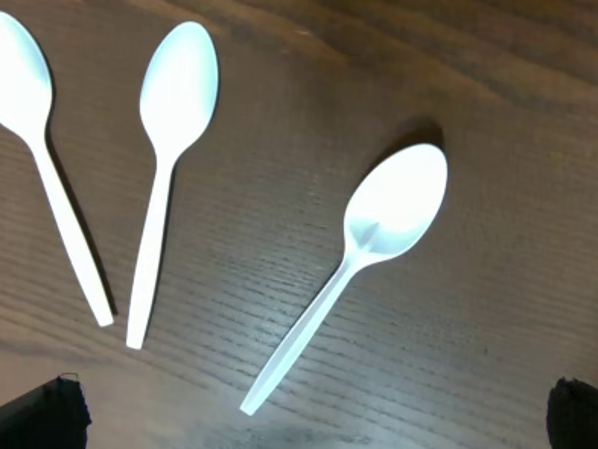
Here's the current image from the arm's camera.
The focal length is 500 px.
The surface at 518,327 sits 240 millimeters from the camera.
Checking the surface at 368,37 against the surface at 250,429, the one with less depth is the surface at 368,37.
The 3D distance between the surface at 216,38 and the surface at 518,327 comes to 204 millimeters.
The surface at 216,38 lies at roughly 239 millimeters from the camera.
